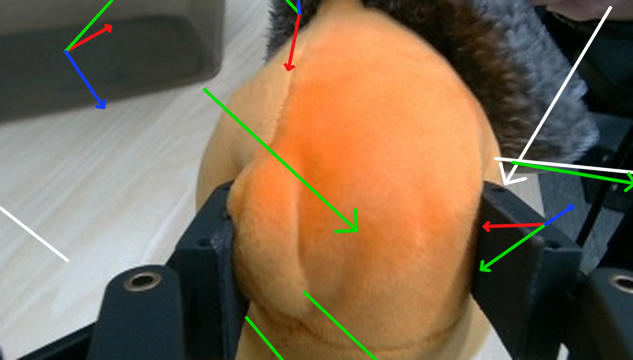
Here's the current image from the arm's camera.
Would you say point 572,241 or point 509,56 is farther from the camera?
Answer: point 509,56
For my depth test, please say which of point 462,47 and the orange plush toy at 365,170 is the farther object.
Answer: point 462,47
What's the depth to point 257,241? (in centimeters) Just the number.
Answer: 7.8
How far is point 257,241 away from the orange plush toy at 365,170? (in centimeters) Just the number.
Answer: 2.5
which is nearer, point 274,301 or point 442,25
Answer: point 274,301
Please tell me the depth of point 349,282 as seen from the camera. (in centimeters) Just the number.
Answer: 7.8
